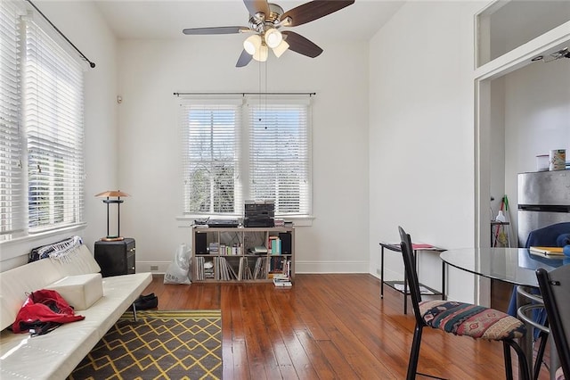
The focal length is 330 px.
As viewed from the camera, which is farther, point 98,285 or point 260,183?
point 260,183

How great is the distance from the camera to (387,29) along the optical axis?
14.3ft

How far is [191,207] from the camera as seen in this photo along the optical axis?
4715 millimetres

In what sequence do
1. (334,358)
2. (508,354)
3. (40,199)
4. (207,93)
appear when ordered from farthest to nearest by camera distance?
(207,93)
(40,199)
(334,358)
(508,354)

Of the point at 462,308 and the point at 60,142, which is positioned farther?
the point at 60,142

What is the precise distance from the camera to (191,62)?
4727mm

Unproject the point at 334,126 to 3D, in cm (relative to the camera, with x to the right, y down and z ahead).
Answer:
(74, -95, 485)

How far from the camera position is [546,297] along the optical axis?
1.00m

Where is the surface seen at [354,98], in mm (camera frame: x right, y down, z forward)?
(1048, -1368, 4879)

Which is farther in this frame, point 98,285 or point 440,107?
point 440,107

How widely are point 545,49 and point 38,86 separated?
3925 mm

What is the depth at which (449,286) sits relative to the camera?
318cm

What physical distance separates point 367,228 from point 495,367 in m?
2.80

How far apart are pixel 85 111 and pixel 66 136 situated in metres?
0.54

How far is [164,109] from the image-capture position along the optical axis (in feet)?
15.4

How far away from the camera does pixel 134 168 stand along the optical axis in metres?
4.67

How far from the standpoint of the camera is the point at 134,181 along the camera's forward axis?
467 centimetres

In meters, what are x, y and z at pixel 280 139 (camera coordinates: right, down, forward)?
(-0.06, -0.74, 4.81)

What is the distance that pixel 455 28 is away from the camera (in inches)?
121

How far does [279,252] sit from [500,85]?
4.05 metres

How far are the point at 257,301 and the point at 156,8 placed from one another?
365 centimetres

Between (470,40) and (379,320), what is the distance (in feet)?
8.66

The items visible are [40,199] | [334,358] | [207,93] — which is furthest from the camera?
[207,93]
